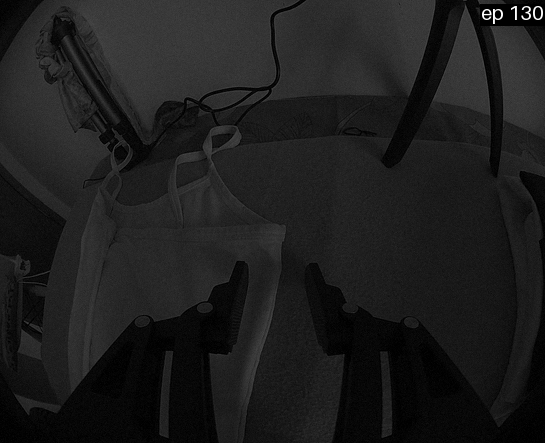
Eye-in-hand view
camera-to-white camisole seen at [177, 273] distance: 15.2 centimetres.
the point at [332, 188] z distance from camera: 15.8 centimetres.
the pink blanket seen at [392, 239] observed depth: 12.7 centimetres.
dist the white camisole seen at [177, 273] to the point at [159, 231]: 5.5 centimetres.
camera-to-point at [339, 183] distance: 15.9 centimetres.
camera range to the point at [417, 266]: 11.3 centimetres.
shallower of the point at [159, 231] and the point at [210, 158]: The point at [159, 231].
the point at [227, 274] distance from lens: 13.9 centimetres.
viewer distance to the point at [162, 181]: 22.8 centimetres.
